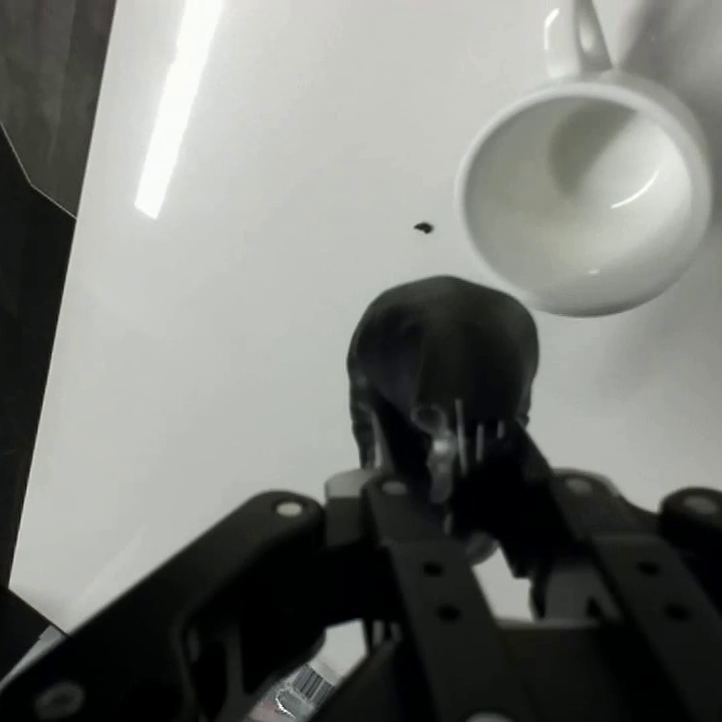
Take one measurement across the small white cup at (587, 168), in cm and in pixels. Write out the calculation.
True span ≈ 5.6 cm
Edge pixels: (494, 118), (704, 232)
Apparent span = √((704 − 494)² + (232 − 118)²) = 239 px
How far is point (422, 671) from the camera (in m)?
0.078
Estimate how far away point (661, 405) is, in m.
0.259
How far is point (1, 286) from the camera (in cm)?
186.4
